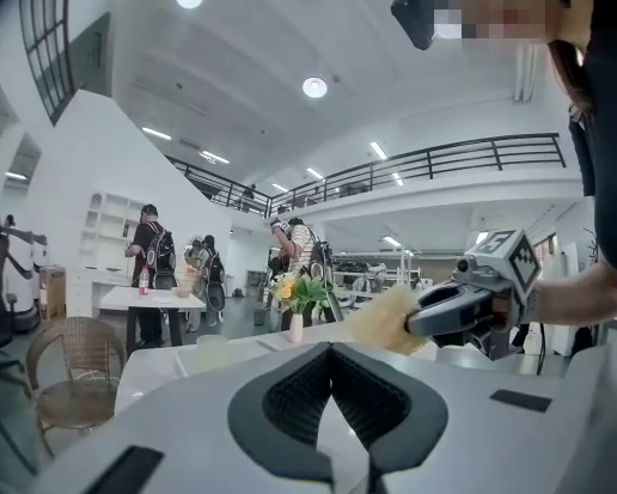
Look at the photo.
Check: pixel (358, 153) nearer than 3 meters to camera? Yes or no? No.
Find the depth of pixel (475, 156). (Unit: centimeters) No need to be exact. It's roughly 230 centimeters from the lens.
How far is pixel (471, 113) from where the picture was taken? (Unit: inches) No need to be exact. It's 90 inches away.
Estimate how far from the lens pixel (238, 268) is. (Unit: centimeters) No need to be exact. Depth: 556 centimeters.
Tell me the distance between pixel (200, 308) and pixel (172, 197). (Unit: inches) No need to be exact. Somewhere around 105 inches.
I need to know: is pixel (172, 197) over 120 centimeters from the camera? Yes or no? Yes.
